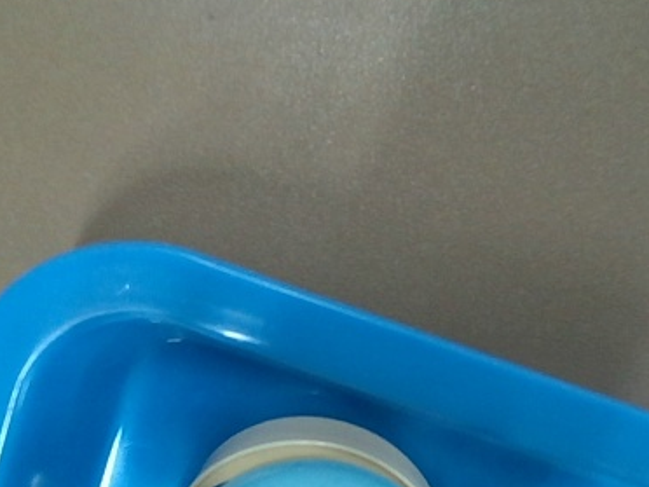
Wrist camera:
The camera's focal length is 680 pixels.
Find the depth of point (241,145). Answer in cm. About 15.0 cm.
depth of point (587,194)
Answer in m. About 0.146 m.
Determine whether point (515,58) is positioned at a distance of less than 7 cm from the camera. No.
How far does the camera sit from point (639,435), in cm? About 11.7 cm.
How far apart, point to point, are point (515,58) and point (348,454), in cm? About 8.9 cm.
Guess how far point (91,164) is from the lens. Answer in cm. About 15.2 cm.
